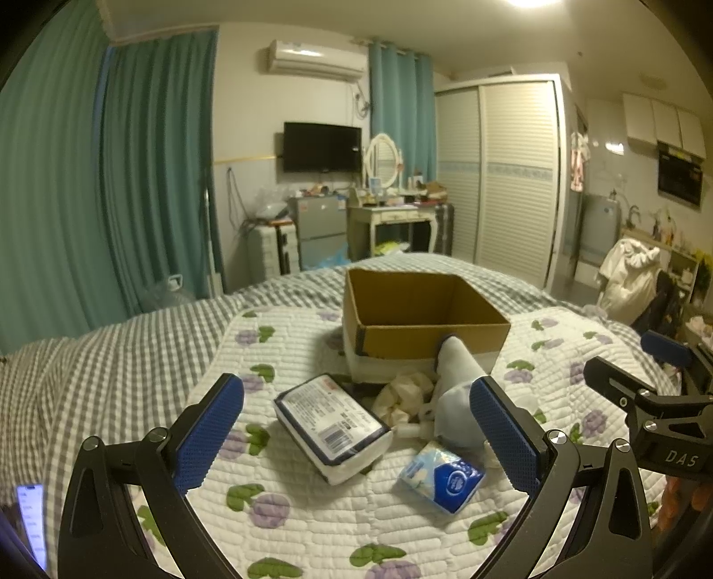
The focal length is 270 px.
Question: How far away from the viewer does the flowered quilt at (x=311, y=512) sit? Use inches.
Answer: 8.4 inches

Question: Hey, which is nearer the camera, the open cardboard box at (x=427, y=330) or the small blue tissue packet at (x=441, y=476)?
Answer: the small blue tissue packet

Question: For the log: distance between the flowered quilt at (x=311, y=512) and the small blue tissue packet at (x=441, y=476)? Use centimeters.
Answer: 13.4 centimeters

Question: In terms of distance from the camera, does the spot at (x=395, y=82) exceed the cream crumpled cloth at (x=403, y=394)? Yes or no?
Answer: yes

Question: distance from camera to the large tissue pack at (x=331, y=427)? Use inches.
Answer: 10.0 inches

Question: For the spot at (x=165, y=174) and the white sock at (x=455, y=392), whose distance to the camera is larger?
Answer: the spot at (x=165, y=174)

